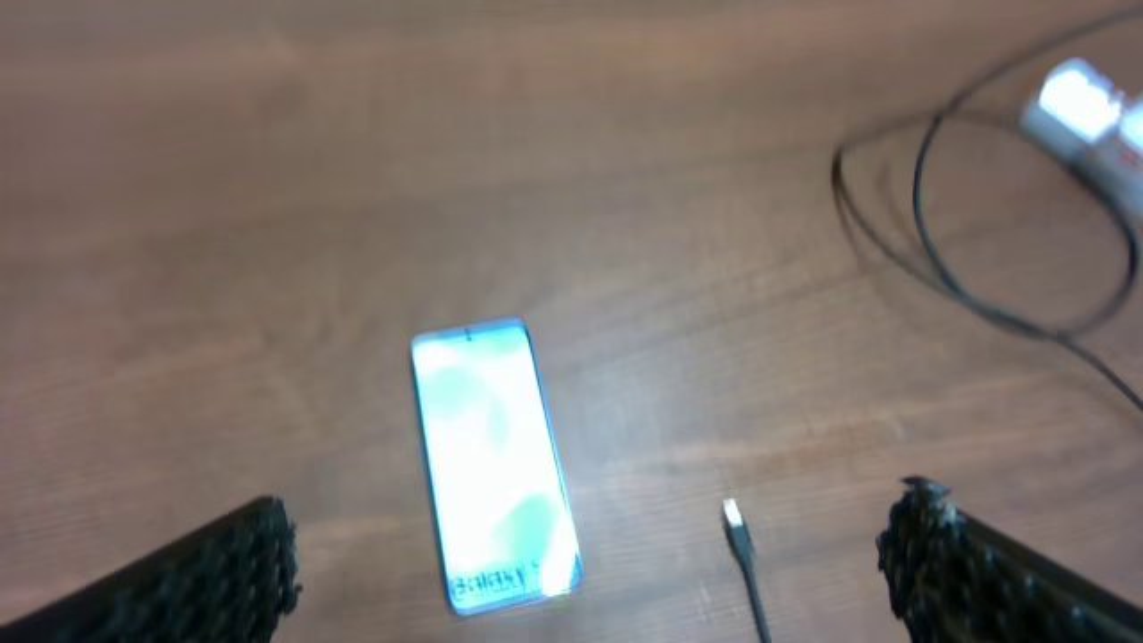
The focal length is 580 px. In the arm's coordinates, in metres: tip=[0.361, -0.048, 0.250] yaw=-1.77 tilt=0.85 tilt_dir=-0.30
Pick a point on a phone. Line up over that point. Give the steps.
Phone: at (506, 529)
Where the gripper would land: (519, 551)
Error right in the picture ≈ -0.007 m
Error up in the picture ≈ 0.012 m
Picture right, in the arm's axes = (cos(yaw), sin(yaw)) = (cos(-1.77), sin(-1.77)) = (-0.198, -0.980)
Picture up, in the arm's axes = (-sin(yaw), cos(yaw)) = (0.980, -0.198)
Move = error right × picture right + error up × picture up = -0.007 × (-0.198, -0.980) + 0.012 × (0.980, -0.198) = (0.013, 0.004) m
New position = tip + move = (0.361, -0.048) + (0.013, 0.004) = (0.374, -0.044) m
Distance to move = √(0.013² + 0.004²) = 0.014 m
Already lined up (within 0.02 m)? 0.014 < 0.02, so yes
